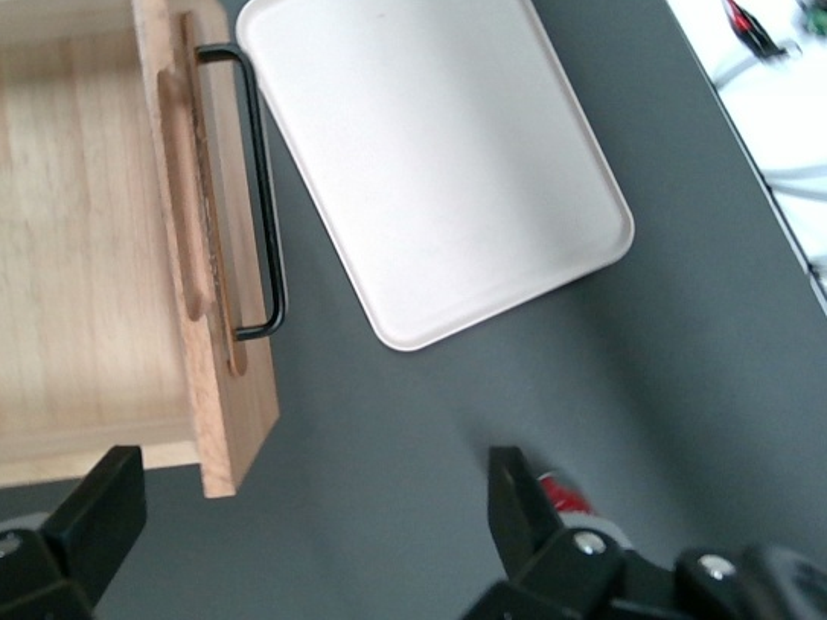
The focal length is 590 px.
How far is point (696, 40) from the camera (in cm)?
56.4
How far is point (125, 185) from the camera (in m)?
0.395
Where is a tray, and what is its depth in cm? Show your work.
Location: (440, 118)
Endpoints: (307, 185), (560, 66)
Size in pixels = √((560 - 307)² + (185 - 66)²) = 280 px
True size ≈ 27.6 cm
Depth = focal length · true size / size in pixels = 590 · 27.6 / 280 = 58.2 cm
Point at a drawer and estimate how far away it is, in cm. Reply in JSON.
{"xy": [5, 207], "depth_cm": 39.9}
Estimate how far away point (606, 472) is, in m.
0.580
